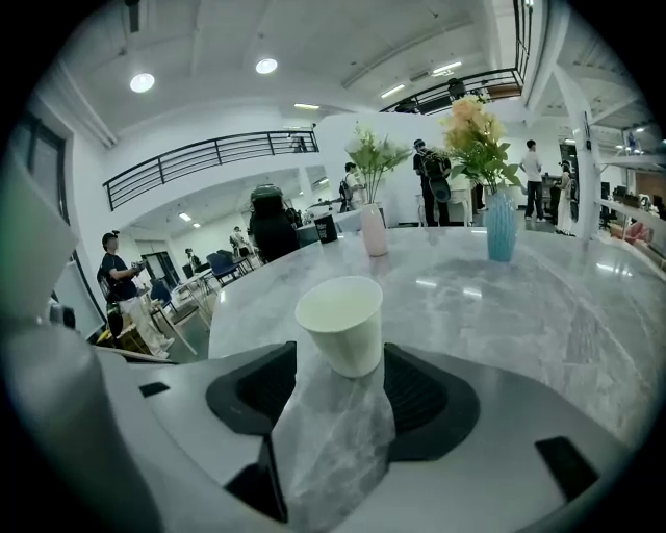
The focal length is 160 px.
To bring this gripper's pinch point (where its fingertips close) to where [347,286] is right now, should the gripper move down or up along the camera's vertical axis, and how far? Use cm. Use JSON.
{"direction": "up", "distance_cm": 3.7}

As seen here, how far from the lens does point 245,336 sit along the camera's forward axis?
0.725 feet

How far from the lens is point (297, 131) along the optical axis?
3.872 m

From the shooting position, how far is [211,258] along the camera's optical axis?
99.42 inches

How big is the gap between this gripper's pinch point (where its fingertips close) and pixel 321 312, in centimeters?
2.3

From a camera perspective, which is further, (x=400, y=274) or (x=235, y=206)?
(x=235, y=206)

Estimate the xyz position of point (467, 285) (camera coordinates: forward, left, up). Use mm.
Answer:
(189, -190, -24)

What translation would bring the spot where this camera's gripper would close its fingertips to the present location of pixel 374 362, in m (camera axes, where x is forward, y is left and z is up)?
(0.020, -0.040, -0.031)

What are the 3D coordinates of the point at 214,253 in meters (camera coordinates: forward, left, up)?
(2.623, 2.391, 0.303)

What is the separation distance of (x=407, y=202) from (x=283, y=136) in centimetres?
396.9

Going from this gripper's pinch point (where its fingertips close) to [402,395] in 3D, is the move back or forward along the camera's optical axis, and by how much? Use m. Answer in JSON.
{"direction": "back", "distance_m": 0.042}

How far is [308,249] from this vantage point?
66.6cm

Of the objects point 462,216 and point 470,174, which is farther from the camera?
point 462,216

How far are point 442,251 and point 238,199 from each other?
17.770 feet

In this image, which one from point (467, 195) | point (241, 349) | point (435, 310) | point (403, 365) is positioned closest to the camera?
point (403, 365)

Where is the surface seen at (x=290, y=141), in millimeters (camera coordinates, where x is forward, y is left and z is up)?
(3846, 1378, 3837)

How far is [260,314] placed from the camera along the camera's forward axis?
273 millimetres

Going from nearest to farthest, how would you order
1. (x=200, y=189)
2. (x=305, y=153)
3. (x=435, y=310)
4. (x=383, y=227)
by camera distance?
(x=435, y=310)
(x=383, y=227)
(x=200, y=189)
(x=305, y=153)

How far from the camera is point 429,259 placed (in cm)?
29.6

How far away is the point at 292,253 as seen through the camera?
2.240 ft

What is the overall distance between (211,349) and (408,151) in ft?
1.793

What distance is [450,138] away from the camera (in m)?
0.196

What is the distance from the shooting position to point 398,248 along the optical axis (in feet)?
1.317

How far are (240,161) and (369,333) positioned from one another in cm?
480.3

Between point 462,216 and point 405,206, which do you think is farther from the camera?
point 405,206

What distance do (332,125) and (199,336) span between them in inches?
217.69

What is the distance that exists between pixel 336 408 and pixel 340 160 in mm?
4848
